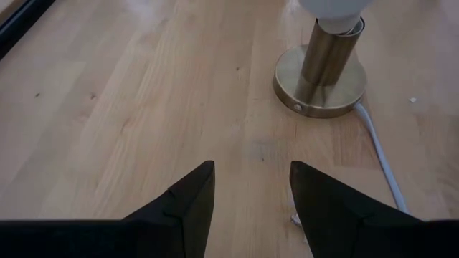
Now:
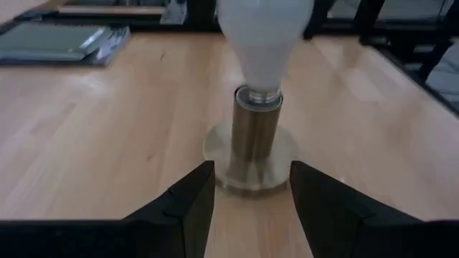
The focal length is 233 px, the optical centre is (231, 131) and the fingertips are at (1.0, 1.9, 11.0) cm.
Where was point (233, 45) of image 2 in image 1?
out of view
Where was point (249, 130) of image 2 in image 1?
[323, 57]
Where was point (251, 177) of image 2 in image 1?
[316, 99]
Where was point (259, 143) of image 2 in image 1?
[329, 71]
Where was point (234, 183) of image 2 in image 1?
[300, 103]
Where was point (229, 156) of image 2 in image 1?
[298, 79]
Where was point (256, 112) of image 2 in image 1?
[335, 38]
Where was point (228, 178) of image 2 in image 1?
[297, 98]
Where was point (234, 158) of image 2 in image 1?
[303, 81]
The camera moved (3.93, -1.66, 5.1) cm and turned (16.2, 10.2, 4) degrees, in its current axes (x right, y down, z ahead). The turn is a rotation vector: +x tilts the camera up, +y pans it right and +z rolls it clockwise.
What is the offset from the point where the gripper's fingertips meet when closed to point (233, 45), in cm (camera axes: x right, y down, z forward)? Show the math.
Same point in image 1: out of view, so can't triangulate
Depth ≈ 15.2 cm
Right of the camera = (x - centre x) * depth / focal length = (233 - 231) * 15.2 / 233 = 0.1 cm
Down from the camera = (y - centre y) * depth / focal length = (45 - 131) * 15.2 / 233 = -5.6 cm
Offset = (right, down, depth) - fingertips = (0.1, -5.6, 15.2) - (1.0, 1.9, 11.0) = (-0.9, -7.5, 4.2) cm
Would the fingertips close on that exact spot? no
